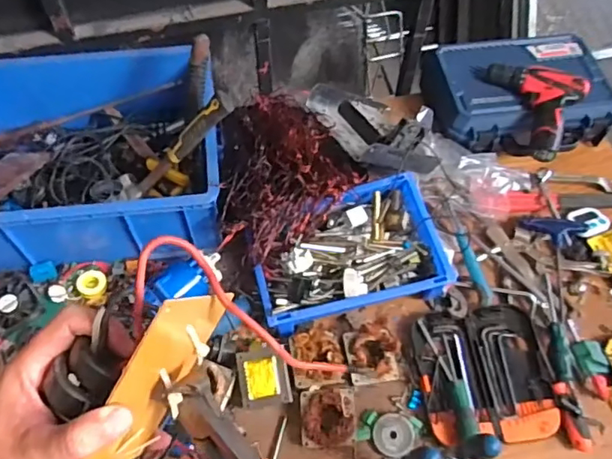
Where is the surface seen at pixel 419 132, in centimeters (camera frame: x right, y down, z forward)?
(21.4, -18.3, 100.7)

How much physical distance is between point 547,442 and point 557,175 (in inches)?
21.69

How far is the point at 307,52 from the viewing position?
4.808ft

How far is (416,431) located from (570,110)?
68.6 cm

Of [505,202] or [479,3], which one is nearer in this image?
[505,202]

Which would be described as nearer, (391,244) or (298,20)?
(391,244)

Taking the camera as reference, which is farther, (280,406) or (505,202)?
(505,202)

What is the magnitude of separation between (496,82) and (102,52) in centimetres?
78.3

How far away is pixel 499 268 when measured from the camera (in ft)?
3.22

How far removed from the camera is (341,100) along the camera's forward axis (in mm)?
1043

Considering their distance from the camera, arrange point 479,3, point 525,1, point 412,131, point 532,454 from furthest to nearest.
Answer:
point 479,3 → point 525,1 → point 412,131 → point 532,454

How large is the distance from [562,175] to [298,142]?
60.6cm

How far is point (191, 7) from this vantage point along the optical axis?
1063mm

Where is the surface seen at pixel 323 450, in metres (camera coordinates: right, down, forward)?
(0.027, 0.335, 0.809)

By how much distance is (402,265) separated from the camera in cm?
88.3

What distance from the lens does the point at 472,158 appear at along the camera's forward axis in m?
1.03

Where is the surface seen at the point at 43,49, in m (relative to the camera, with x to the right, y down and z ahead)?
(-0.490, -0.335, 0.994)

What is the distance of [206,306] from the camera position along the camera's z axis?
0.31 metres

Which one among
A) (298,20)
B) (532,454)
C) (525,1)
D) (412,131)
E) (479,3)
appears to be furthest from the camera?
(479,3)

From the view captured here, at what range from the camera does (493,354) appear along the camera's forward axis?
88.8 cm

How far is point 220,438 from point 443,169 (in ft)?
2.78

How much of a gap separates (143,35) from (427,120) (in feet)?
1.91

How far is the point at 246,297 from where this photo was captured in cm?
88.1
